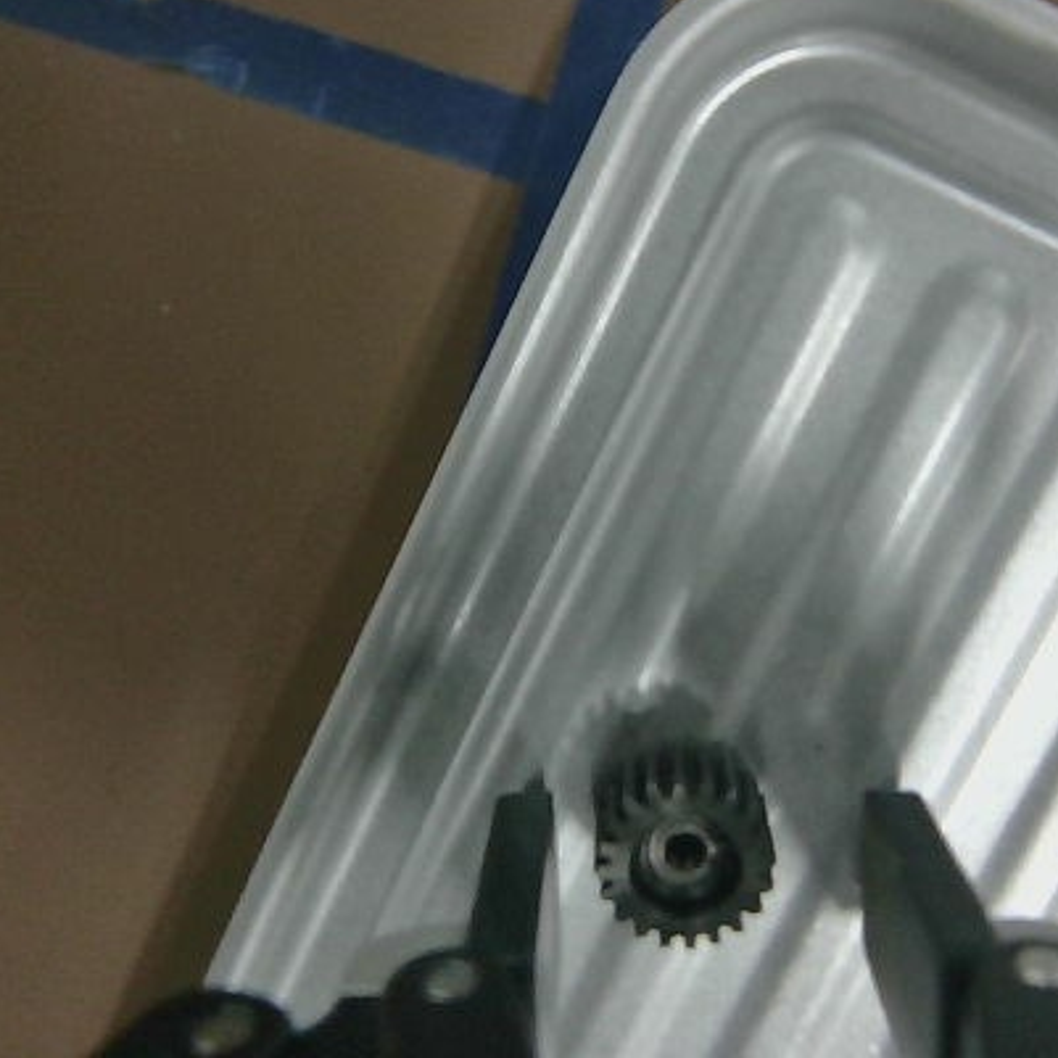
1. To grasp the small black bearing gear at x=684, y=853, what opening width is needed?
About 2.1 centimeters, judging by the image.
